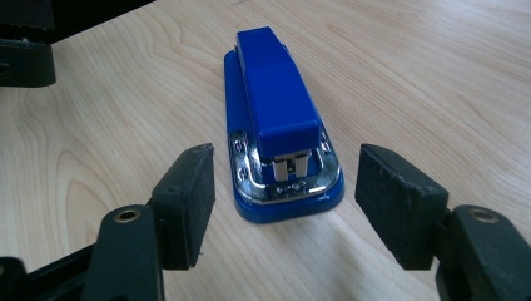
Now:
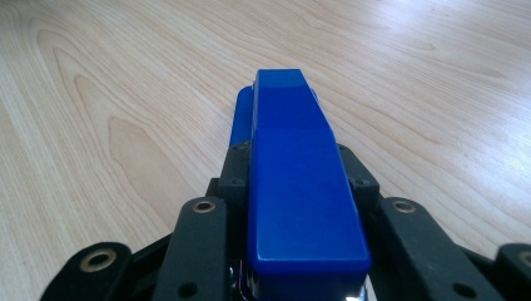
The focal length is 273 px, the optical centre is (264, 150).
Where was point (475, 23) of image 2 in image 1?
out of view
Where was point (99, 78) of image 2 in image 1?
out of view
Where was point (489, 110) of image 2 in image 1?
out of view
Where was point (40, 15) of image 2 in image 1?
[72, 144]
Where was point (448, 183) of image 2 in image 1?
out of view
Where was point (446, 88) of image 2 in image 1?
out of view
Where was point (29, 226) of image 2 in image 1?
out of view
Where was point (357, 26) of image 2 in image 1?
out of view
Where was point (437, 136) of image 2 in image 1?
out of view
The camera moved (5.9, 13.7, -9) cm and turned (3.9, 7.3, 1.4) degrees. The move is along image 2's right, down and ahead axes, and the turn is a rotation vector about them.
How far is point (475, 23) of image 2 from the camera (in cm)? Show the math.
In image 1: out of view, so can't triangulate
Depth by eye ≈ 24.1 cm
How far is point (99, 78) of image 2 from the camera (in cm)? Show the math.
In image 1: out of view, so can't triangulate
Depth by eye ≈ 19.4 cm
